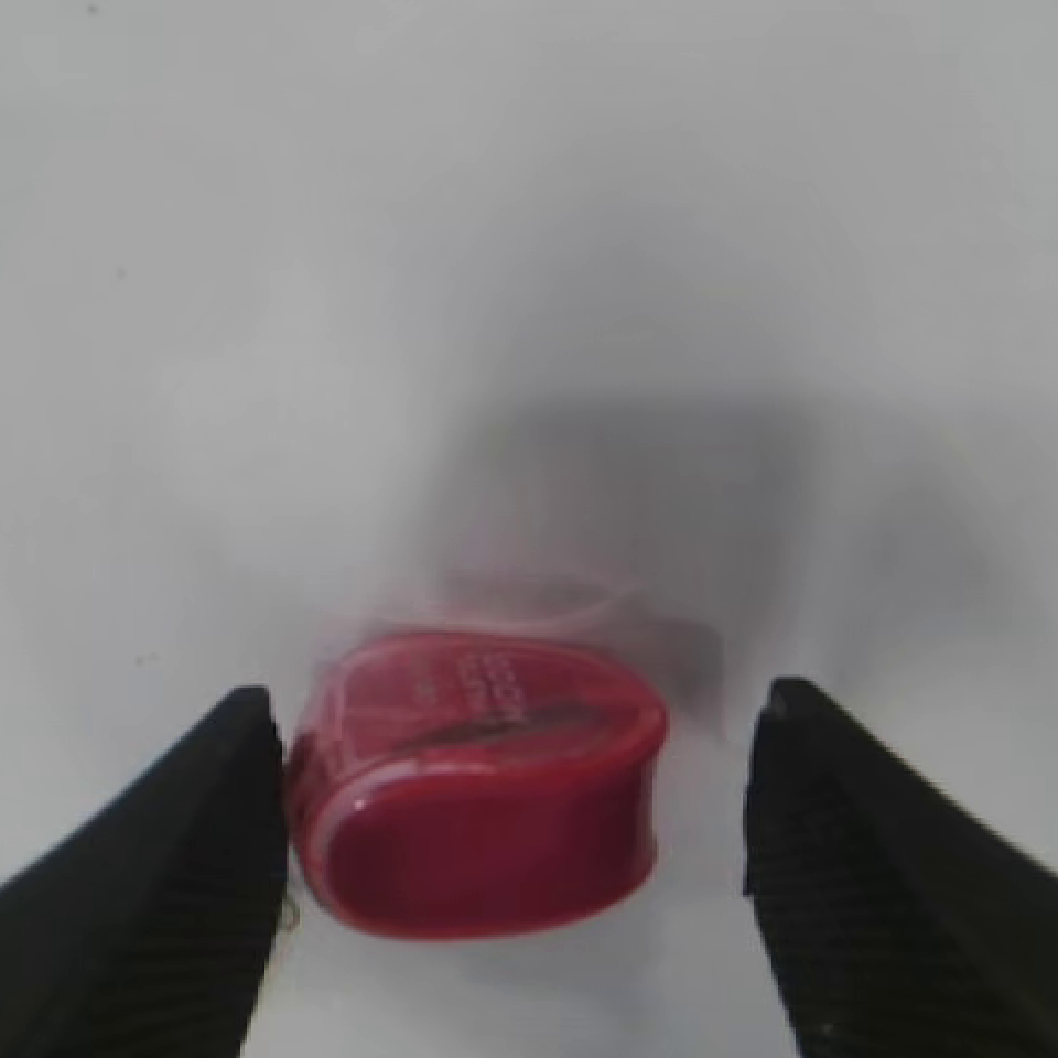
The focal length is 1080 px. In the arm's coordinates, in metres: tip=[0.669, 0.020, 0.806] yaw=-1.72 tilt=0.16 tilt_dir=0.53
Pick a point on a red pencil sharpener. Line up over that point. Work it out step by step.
Red pencil sharpener: at (477, 781)
Spot straight below the gripper: (510, 713)
Gap right in the picture ≈ -0.001 m
Gap up in the picture ≈ 0.003 m
Picture right, in the arm's axes = (cos(yaw), sin(yaw)) = (cos(-1.72), sin(-1.72)) = (-0.149, -0.989)
Picture up, in the arm's axes = (-sin(yaw), cos(yaw)) = (0.989, -0.149)
Move = gap right * picture right + gap up * picture up = -0.001 * (-0.149, -0.989) + 0.003 * (0.989, -0.149) = (0.003, 0.001) m
New position = tip + move = (0.669, 0.020) + (0.003, 0.001) = (0.672, 0.021) m
Distance to move = sqrt(0.003^2 + 0.001^2) = 0.003 m
Lined up before moving (within 0.02 m)? 0.003 < 0.02, so yes
